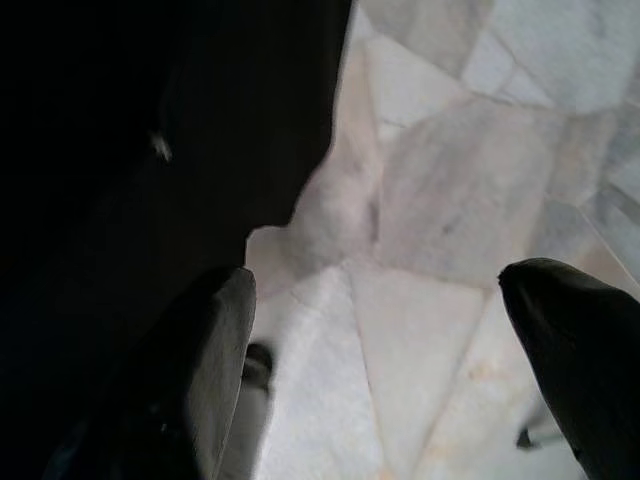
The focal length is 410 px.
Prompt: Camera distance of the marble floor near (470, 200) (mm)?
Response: I'd say 667 millimeters.

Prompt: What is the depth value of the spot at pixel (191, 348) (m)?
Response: Close to 0.064 meters.

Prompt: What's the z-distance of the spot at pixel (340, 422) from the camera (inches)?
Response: 25.7 inches or so.

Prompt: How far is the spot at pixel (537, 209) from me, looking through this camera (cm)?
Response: It's roughly 68.1 centimeters from the lens.

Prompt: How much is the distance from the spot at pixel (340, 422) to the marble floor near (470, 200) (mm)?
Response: Around 420 millimeters.

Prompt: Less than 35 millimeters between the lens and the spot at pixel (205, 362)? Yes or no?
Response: no

